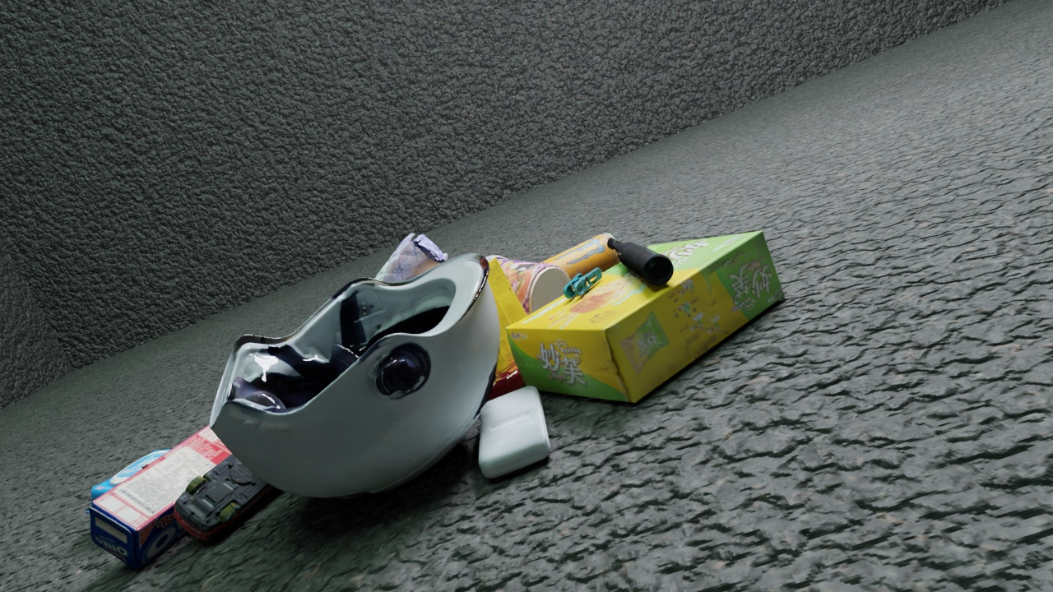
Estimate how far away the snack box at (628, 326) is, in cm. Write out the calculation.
Edge pixels: (524, 383), (766, 246)
Actual size across the line of sight ≈ 25.9 cm
Apparent size = √((766 − 524)² + (383 − 246)²) = 278 px
Focal length ≈ 750 px
Distance from the camera = focal length × actual size ÷ apparent size = 750 × 25.9 ÷ 278 = 69.9 cm
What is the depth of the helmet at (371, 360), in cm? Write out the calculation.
Edge pixels: (212, 430), (491, 291)
Actual size across the line of sight ≈ 26.7 cm
Apparent size = √((491 − 212)² + (430 − 291)²) = 312 px
Distance from the camera = focal length × actual size ÷ apparent size = 750 × 26.7 ÷ 312 = 64.2 cm
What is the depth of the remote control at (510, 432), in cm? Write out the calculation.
Edge pixels: (514, 390), (514, 471)
Actual size across the line of sight ≈ 6.7 cm
Apparent size = 471 − 390 = 81 px
Distance from the camera = focal length × actual size ÷ apparent size = 750 × 6.7 ÷ 81 = 62.0 cm
